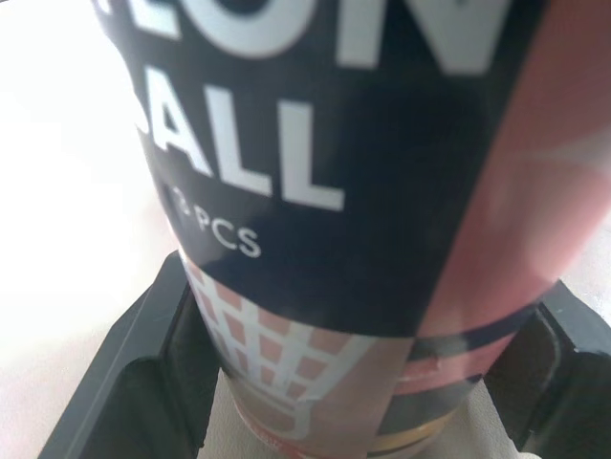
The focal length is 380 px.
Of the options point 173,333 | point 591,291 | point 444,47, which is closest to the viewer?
point 444,47

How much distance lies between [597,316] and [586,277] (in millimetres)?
44

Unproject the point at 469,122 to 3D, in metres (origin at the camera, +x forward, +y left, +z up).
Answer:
(0.035, -0.015, 0.010)

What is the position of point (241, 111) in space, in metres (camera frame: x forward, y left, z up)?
(0.038, 0.006, 0.012)

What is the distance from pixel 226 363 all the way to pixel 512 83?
5.7 cm

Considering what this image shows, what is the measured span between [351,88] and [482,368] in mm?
50

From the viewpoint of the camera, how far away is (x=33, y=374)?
0.084m

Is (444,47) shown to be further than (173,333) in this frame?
No

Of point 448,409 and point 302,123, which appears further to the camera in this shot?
point 448,409

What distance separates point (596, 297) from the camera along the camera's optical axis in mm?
90

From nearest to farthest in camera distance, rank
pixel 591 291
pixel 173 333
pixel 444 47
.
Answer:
pixel 444 47 < pixel 173 333 < pixel 591 291

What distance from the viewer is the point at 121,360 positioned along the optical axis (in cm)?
5.4

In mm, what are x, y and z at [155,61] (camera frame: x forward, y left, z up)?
(40, 16, 18)

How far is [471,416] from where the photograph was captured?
0.252 ft

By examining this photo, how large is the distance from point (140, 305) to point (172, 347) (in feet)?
0.037

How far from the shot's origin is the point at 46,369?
0.085 meters

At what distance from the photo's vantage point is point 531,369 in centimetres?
6.1

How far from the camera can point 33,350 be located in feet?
0.289

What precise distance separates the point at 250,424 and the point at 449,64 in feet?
0.229

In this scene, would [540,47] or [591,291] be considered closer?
[540,47]

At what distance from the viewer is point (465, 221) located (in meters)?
0.041

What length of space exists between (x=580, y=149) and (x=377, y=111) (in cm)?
2.2

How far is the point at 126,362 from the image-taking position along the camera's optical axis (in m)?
0.054
